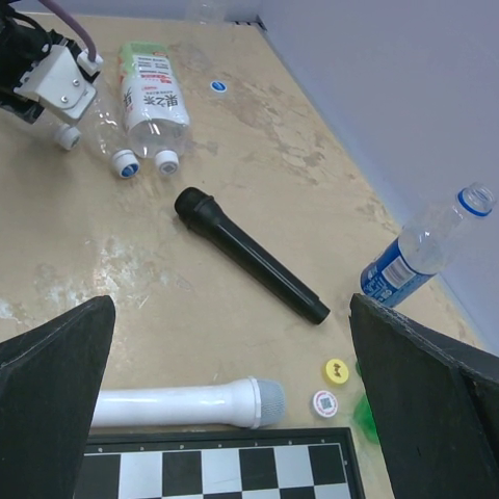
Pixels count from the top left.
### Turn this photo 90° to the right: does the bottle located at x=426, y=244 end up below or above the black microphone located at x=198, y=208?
below

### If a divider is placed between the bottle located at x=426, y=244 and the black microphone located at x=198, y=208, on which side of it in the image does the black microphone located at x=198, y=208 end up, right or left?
left

